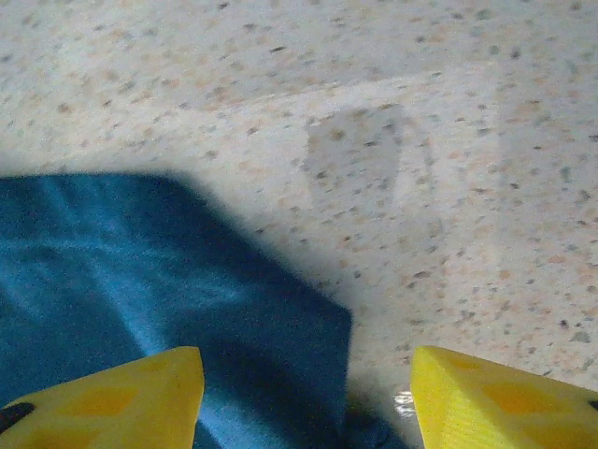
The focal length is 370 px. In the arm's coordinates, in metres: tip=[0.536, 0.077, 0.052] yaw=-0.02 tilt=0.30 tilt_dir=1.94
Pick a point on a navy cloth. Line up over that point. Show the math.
Navy cloth: pixel (121, 271)
Where the gripper would land: (313, 324)
Error right in the image ≈ -0.064 m
Error up in the image ≈ 0.016 m
Image right, in the arm's axes = (cos(yaw), sin(yaw)) = (cos(-0.02), sin(-0.02)) = (1.000, -0.020)
Image up, in the arm's axes = (-sin(yaw), cos(yaw)) = (0.020, 1.000)
Move = error right × image right + error up × image up = -0.064 × (1.000, -0.020) + 0.016 × (0.020, 1.000) = (-0.064, 0.017) m
New position = tip + move = (0.536, 0.077) + (-0.064, 0.017) = (0.472, 0.094) m
Distance to move = √((-0.064)² + 0.017²) = 0.066 m
Lined up before the move (within 0.02 m)? 0.066 ≥ 0.02, so no
